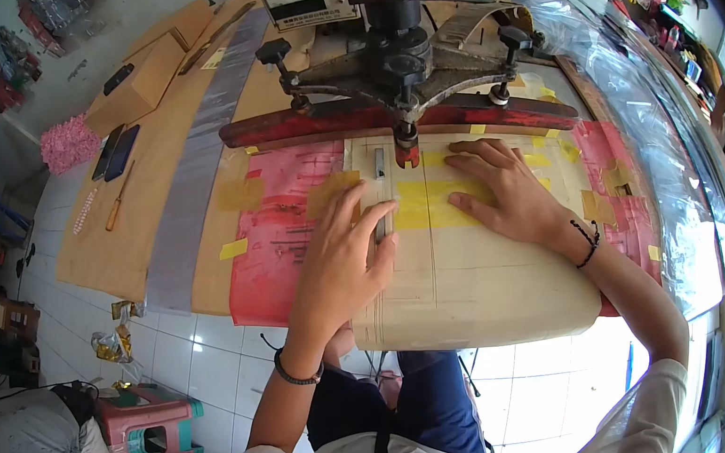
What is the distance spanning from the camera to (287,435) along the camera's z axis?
29.3 cm

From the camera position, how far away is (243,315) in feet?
1.019

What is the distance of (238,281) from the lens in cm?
32.3

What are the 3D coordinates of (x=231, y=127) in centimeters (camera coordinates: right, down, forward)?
(-17.3, -13.6, 34.6)

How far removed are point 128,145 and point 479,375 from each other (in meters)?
1.360

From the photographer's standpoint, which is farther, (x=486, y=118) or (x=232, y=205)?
(x=232, y=205)

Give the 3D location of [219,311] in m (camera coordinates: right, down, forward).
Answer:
(-0.175, 0.104, 0.314)

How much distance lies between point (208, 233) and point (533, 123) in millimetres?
463

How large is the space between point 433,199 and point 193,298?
32.8 cm

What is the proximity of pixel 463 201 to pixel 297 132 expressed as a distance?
219 mm

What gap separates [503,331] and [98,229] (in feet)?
2.349

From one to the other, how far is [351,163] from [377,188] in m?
0.052

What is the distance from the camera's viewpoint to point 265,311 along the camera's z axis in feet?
1.011

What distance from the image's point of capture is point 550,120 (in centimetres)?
30.2

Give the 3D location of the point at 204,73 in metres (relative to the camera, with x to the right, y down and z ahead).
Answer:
(-0.365, -0.375, 0.544)

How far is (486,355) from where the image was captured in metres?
0.977

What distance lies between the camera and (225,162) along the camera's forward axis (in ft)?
1.332

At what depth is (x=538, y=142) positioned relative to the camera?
1.132ft

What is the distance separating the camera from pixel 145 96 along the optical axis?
507 mm
